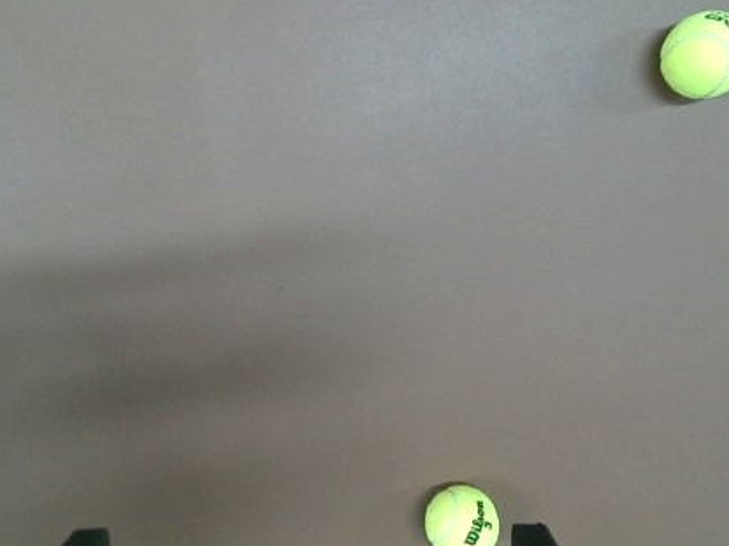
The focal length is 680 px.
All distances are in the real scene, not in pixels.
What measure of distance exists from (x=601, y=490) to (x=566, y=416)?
0.288 feet

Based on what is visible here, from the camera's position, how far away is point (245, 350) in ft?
2.052

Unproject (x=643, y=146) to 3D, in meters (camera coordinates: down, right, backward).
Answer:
(-0.109, 0.242, -0.593)

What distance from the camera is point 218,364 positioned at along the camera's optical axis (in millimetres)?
627

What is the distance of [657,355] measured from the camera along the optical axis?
632 millimetres

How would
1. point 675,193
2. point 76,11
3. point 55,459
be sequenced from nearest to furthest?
point 76,11 → point 675,193 → point 55,459

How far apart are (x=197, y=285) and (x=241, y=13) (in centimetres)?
23.7

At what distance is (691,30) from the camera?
53.1cm

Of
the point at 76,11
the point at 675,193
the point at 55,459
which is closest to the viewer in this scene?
the point at 76,11

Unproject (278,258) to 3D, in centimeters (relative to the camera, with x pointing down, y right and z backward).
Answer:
(-1.2, -7.7, -60.9)

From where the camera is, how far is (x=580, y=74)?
580 millimetres

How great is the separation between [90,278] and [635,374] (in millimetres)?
509

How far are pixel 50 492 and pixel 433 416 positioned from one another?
1.245 feet

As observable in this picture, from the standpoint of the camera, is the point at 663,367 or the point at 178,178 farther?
the point at 663,367

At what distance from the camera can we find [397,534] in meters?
0.665

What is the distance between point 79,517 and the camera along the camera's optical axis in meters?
0.656

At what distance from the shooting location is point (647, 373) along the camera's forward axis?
2.084 ft

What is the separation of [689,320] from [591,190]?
0.155 metres

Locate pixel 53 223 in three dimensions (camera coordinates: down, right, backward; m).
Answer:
(-0.043, -0.276, -0.599)

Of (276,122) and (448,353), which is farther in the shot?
(448,353)

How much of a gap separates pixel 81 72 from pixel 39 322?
0.744 ft

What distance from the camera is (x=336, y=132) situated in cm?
58.7
